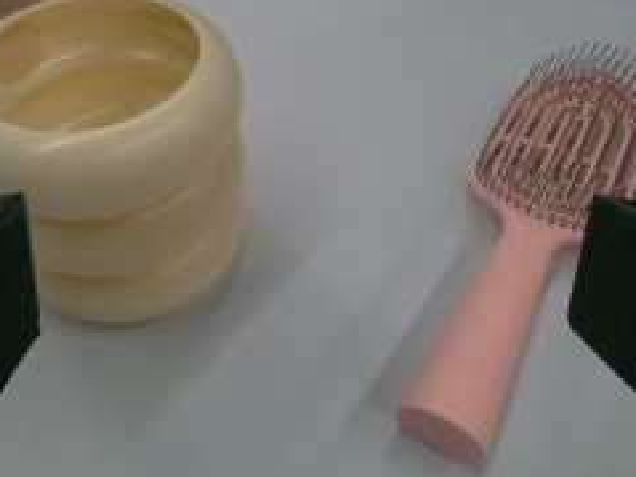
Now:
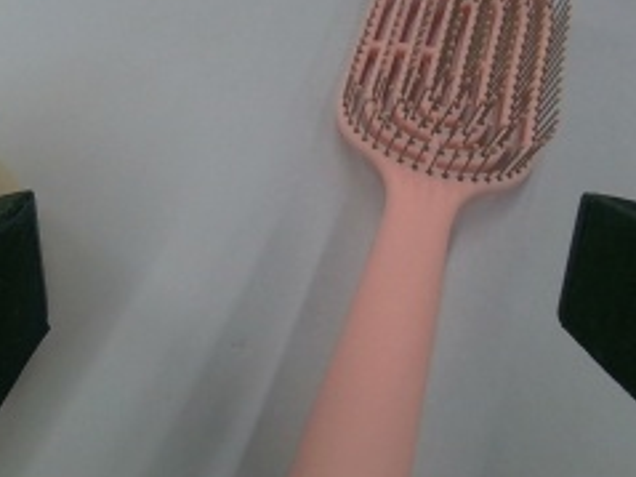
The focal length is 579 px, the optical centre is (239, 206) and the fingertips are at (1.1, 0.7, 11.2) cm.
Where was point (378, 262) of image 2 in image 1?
[492, 267]
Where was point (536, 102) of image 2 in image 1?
[631, 193]
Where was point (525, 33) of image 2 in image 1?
[627, 145]
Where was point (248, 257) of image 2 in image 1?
[389, 261]
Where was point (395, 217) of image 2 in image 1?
[507, 243]
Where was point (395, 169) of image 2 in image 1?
[511, 211]
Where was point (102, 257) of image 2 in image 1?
[282, 243]
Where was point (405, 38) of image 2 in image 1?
[529, 135]
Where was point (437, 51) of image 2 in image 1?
[553, 147]
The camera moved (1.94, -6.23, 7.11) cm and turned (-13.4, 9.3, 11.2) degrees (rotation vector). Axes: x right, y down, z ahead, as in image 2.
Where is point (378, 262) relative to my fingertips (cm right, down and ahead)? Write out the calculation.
In image 1: (492, 267)
Lens distortion: small
Corrected for the turn = (492, 267) rotated by (13.4, -9.3, -11.2) degrees = (383, 92)
Shift in y = 92 − 262 = -170 px
Pixels from centre = 92 − 206 = -114 px
Depth = (focal length × move down − pixels from centre × move ahead) / shift = (579 × (-6.23) − (-114) × 7.11) / (-170) = (-3607.17 − (-810.54)) / (-170) = -2796.63 / (-170) = 16.5 cm
Right of the camera = (x − centre x) × depth / focal length = (378 − 239) × 16.5 / 579 = 4.0 cm
Down from the camera = (y − centre y) × depth / focal length = (262 − 206) × 16.5 / 579 = 1.6 cm
Offset = (right, down, depth) − fingertips = (4.0, 1.6, 16.5) − (1.1, 0.7, 11.2) = (2.9, 0.9, 5.3) cm
Between the fingers? no
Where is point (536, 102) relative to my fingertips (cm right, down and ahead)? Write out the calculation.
In image 1: (631, 193)
Lens distortion: small
Corrected for the turn = (631, 193) rotated by (13.4, -9.3, -11.2) degrees = (499, -3)
Shift in y = -3 − 102 = -105 px
Pixels from centre = -3 − 206 = -209 px
Depth = (focal length × move down − pixels from centre × move ahead) / shift = (579 × (-6.23) − (-209) × 7.11) / (-105) = (-3607.17 − (-1485.99)) / (-105) = -2121.18 / (-105) = 20.2 cm
Right of the camera = (x − centre x) × depth / focal length = (536 − 239) × 20.2 / 579 = 10.4 cm
Down from the camera = (y − centre y) × depth / focal length = (102 − 206) × 20.2 / 579 = -3.6 cm
Offset = (right, down, depth) − fingertips = (10.4, -3.6, 20.2) − (1.1, 0.7, 11.2) = (9.3, -4.3, 9.0) cm
Between the fingers? no
